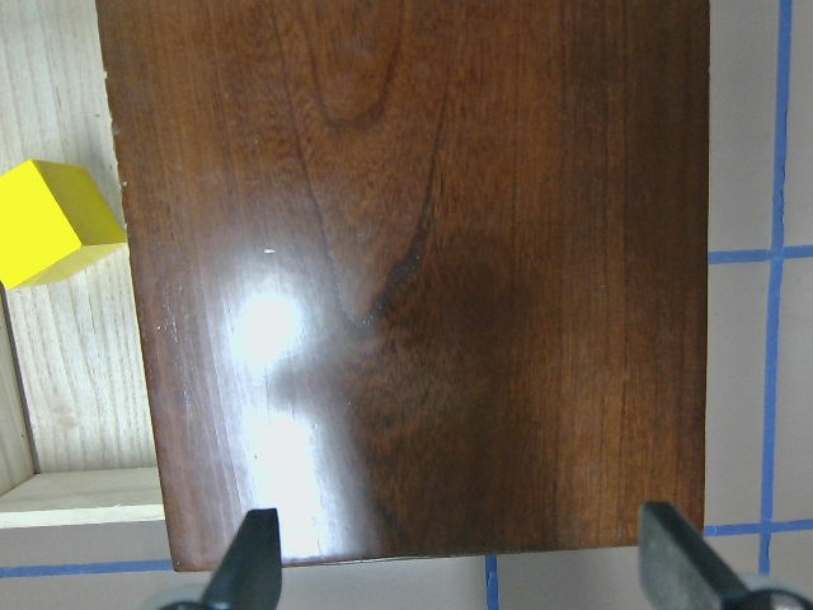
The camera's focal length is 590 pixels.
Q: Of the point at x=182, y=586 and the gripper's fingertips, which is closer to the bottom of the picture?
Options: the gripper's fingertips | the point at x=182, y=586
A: the point at x=182, y=586
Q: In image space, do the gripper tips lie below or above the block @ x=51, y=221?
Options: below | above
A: below
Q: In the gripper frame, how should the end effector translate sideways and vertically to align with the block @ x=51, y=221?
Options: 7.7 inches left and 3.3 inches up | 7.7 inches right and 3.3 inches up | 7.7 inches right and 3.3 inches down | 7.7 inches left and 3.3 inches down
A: 7.7 inches left and 3.3 inches up
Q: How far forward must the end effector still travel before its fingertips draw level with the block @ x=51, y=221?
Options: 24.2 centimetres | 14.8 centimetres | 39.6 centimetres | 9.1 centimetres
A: 14.8 centimetres
